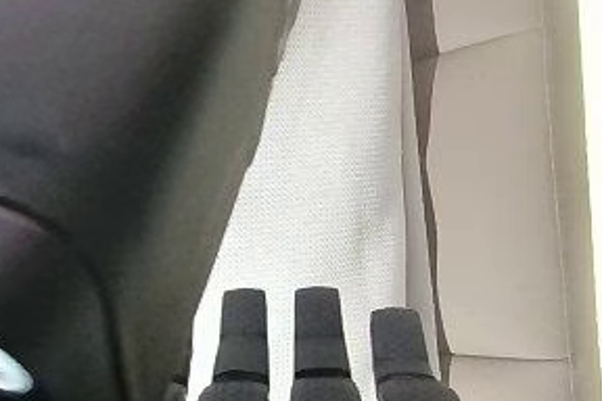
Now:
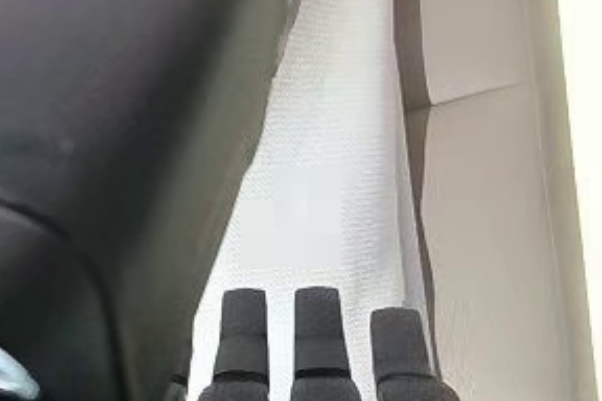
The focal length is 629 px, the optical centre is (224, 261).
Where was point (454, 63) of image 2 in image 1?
[464, 11]
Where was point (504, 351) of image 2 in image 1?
[506, 302]
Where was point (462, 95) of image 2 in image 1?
[471, 43]
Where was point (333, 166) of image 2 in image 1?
[336, 121]
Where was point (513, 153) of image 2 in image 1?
[521, 105]
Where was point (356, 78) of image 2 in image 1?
[360, 32]
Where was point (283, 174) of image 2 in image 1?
[285, 130]
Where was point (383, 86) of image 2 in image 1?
[388, 39]
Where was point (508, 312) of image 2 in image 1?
[511, 264]
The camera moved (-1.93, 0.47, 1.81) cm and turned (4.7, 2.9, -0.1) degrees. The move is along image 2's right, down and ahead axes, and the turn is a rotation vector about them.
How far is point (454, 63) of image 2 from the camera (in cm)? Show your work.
In image 1: (464, 11)
Lens distortion: small
Corrected for the turn = (464, 11) rotated by (-4.7, -2.9, 0.1) degrees = (422, 73)
Parallax in x = 422 - 454 = -32 px
Pixels from centre = 422 - 224 = 198 px
Depth = (focal length · move right - pixels from centre · move ahead) / parallax = (629 · (-1.93) - 198 · 1.81) / (-32) = (-1213.97 - 358.38) / (-32) = -1572.35 / (-32) = 49.1 cm
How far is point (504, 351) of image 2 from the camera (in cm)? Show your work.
In image 1: (506, 302)
Lens distortion: small
Corrected for the turn = (506, 302) rotated by (-4.7, -2.9, 0.1) degrees = (471, 353)
Parallax in x = 471 - 504 = -33 px
Pixels from centre = 471 - 224 = 247 px
Depth = (focal length · move right - pixels from centre · move ahead) / parallax = (629 · (-1.93) - 247 · 1.81) / (-33) = (-1213.97 - 447.07) / (-33) = -1661.04 / (-33) = 50.3 cm
